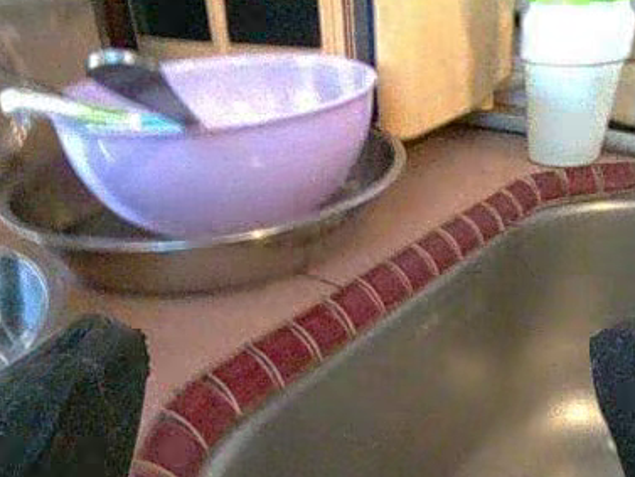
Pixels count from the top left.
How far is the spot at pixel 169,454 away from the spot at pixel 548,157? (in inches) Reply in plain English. Estimated: 10.6 inches.
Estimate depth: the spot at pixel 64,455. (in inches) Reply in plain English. Close to 2.7 inches.
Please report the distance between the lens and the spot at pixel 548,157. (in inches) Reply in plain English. 14.6 inches from the camera.
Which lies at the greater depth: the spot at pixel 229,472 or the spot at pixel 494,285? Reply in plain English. The spot at pixel 494,285, it's more distant.
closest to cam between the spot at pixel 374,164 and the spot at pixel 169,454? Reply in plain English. It looks like the spot at pixel 169,454 is nearer.
